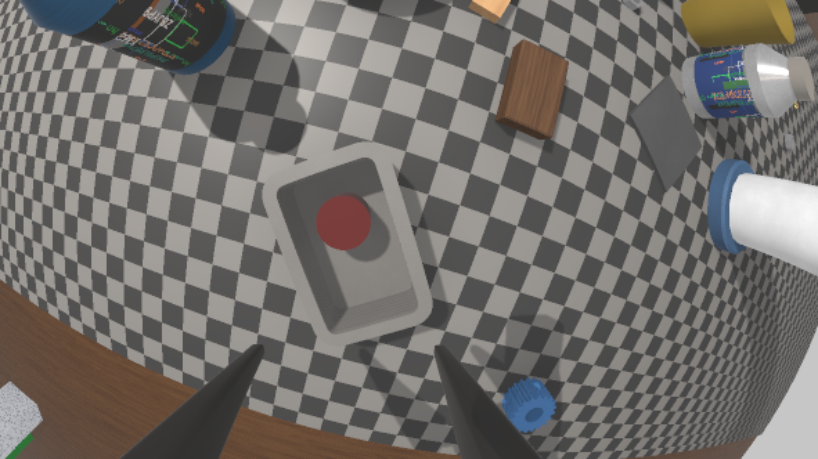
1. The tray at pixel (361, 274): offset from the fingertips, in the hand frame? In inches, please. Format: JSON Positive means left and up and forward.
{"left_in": -0.1, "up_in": 0.2, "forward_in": 3.2}
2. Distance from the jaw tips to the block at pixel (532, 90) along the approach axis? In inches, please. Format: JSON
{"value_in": 2.5}
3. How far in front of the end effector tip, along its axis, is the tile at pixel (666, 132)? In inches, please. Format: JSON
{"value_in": 3.0}
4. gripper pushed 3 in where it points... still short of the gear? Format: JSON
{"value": false}
